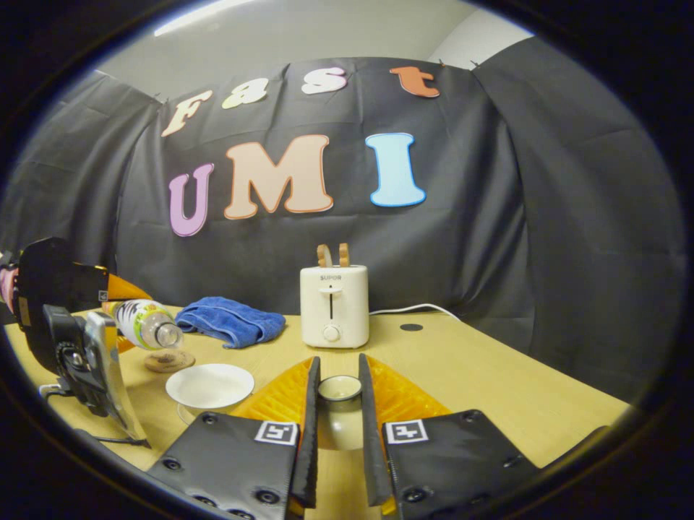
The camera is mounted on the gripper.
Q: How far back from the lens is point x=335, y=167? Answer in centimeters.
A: Its depth is about 75.1 cm.
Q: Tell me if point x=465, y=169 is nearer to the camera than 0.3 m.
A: no
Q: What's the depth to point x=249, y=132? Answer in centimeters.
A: It's roughly 76.7 cm from the lens.
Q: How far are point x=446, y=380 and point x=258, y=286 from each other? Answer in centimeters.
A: Roughly 69.5 cm in a straight line.
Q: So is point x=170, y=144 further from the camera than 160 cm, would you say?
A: no
